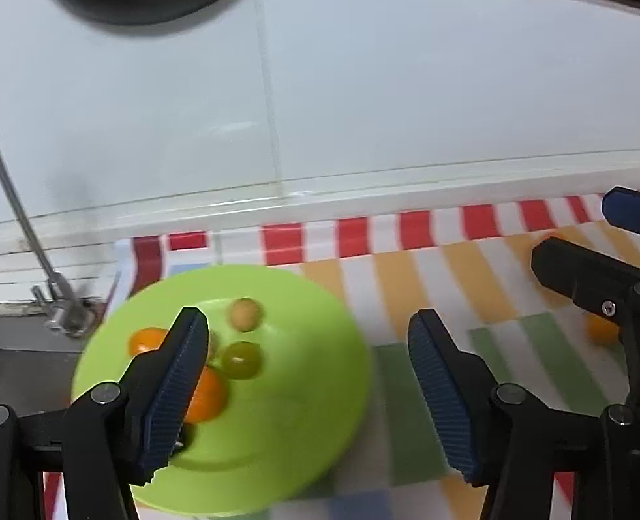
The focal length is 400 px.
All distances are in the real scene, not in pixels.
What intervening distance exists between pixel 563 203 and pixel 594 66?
0.167 m

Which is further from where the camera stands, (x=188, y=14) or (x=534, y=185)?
(x=534, y=185)

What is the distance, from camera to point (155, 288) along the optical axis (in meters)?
0.334

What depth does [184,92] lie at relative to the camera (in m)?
0.313

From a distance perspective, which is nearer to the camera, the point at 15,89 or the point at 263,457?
the point at 263,457

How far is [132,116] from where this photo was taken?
0.319m

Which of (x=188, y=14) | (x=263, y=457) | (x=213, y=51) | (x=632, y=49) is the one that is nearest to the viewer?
(x=263, y=457)

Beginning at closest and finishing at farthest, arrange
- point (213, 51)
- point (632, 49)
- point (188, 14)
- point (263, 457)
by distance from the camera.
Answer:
point (263, 457), point (188, 14), point (213, 51), point (632, 49)

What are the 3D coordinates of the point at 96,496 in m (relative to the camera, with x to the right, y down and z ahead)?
(-0.036, 0.041, 0.051)

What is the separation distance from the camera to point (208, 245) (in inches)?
15.24

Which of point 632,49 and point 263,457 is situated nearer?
point 263,457

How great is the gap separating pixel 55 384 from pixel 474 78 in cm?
48.6

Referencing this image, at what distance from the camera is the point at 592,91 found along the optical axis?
1.156 feet

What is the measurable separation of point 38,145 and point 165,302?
0.210m

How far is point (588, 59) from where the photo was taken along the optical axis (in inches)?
12.87

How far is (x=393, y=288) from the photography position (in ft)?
1.150

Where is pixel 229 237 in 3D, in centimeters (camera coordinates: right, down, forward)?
(-8.9, -2.1, 38.8)

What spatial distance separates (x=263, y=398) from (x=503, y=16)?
0.385 meters

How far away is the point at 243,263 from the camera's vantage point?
1.270 feet

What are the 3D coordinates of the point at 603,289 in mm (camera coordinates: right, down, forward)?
(85, 11, 98)

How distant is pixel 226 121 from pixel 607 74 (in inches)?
16.92

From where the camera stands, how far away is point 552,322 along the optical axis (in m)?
0.300

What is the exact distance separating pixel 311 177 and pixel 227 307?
15.0 cm
